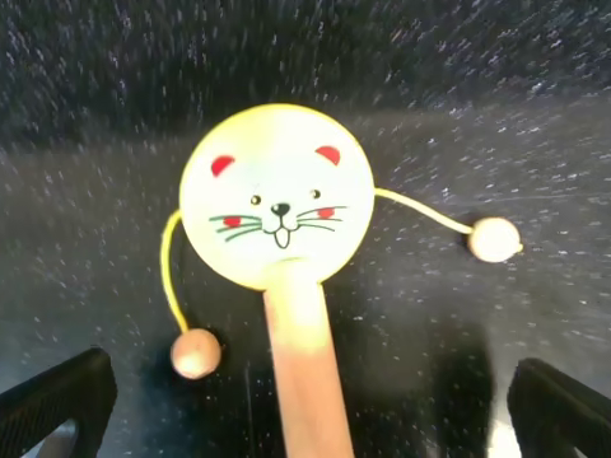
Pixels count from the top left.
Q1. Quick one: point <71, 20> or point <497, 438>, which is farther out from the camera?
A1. Point <71, 20> sits farther back.

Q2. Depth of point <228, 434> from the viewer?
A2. The camera is 0.108 m from point <228, 434>.

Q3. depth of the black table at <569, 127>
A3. Maybe 0.120 m.

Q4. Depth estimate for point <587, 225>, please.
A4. About 0.114 m.

